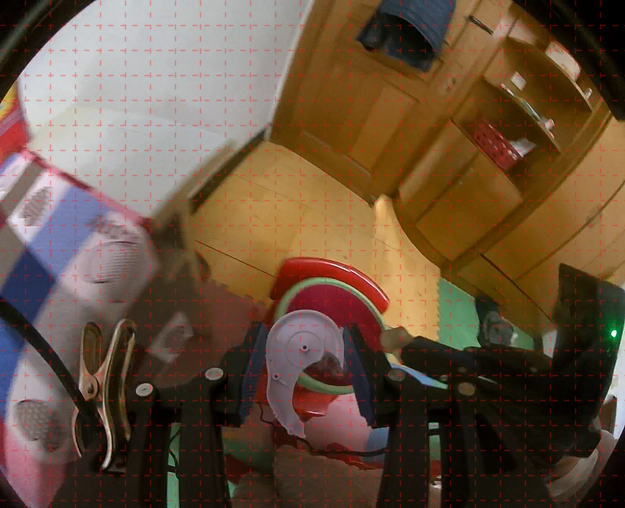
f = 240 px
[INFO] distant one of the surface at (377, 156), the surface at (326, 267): the surface at (377, 156)
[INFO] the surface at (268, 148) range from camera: 56.7 inches
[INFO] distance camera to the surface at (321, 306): 21.6 inches
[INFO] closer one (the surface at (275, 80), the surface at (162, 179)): the surface at (162, 179)
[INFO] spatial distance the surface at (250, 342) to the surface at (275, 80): 56.6 inches
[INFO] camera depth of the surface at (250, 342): 3.8 inches
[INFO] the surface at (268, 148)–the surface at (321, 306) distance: 50.4 inches
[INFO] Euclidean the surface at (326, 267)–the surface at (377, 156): 39.5 inches
